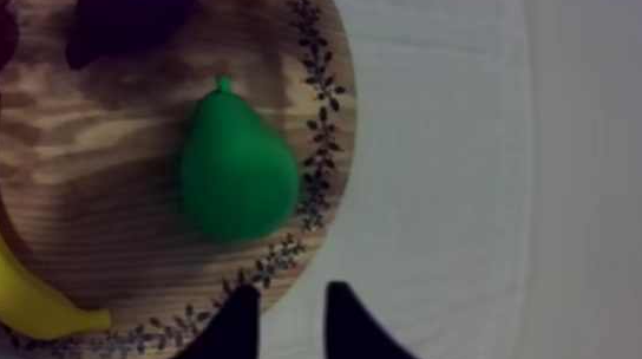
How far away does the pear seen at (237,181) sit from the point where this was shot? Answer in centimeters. 21.7
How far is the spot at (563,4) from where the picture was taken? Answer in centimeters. 35.2
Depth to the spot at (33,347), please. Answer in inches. 8.5
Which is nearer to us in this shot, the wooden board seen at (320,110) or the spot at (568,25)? wooden board seen at (320,110)
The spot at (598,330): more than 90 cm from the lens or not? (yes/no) No.
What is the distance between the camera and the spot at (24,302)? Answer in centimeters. 19.2
